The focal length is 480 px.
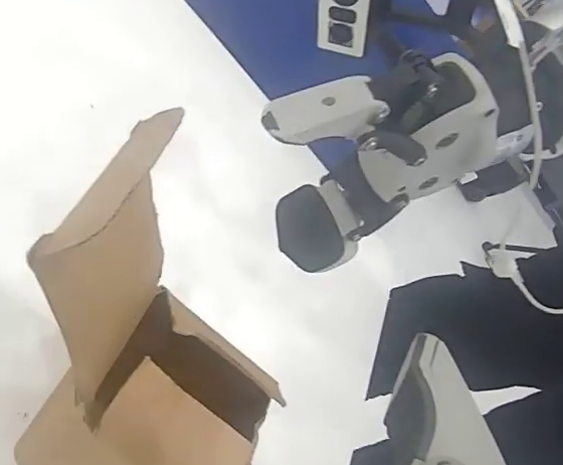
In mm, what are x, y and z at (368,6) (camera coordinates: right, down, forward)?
(48, -128, 312)

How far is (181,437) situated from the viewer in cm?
17.3

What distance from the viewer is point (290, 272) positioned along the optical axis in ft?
1.479

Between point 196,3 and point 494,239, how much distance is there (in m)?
3.041

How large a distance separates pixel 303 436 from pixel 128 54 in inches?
13.78

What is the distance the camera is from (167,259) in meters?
0.346

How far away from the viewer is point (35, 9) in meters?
0.369

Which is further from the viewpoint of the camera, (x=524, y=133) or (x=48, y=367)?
(x=524, y=133)

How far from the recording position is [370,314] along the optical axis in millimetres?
517

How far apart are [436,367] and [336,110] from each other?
5.63 inches

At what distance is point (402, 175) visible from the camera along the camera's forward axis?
0.290 metres

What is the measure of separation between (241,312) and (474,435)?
286 mm

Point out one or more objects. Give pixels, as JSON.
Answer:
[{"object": "carton", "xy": [144, 453]}]

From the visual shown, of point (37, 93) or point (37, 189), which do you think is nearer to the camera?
point (37, 189)

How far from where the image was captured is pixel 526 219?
3.877 meters

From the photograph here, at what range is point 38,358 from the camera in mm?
238

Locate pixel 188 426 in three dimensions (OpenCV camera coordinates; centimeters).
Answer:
(-3.5, 7.4, 17.5)

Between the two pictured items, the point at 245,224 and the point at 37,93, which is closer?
the point at 37,93
